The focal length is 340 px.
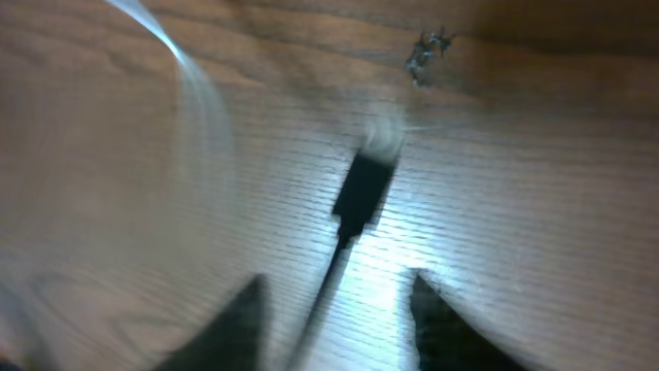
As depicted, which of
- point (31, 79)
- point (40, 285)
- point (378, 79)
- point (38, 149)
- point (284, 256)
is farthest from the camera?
point (40, 285)

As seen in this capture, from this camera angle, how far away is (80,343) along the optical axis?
1.097 feet

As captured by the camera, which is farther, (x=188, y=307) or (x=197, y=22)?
(x=188, y=307)

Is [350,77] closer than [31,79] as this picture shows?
Yes

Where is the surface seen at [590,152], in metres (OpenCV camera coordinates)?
(0.100, -0.012, 0.125)

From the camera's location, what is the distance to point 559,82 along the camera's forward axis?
0.122 m

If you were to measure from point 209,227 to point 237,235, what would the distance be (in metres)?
0.021

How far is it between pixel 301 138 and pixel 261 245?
0.241 ft

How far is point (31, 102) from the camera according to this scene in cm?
24.2

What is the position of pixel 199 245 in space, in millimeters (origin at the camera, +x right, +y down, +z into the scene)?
(-85, 41, 222)

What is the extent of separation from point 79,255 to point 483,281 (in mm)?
312

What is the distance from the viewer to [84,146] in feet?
0.771

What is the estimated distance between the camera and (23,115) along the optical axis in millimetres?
251

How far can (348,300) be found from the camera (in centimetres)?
19.0

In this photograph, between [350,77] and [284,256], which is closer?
[350,77]

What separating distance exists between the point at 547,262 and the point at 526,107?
68 millimetres

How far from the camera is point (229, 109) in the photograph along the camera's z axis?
18.0 centimetres

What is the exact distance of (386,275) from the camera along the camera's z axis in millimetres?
175

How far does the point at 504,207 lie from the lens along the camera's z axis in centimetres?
14.3

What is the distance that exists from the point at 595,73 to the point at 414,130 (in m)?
0.066

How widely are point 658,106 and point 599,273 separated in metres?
0.068

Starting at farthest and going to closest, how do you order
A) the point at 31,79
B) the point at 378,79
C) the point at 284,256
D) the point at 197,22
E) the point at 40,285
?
the point at 40,285
the point at 31,79
the point at 284,256
the point at 197,22
the point at 378,79

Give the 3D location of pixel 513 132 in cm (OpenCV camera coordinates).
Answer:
(7.5, -2.1, 13.3)
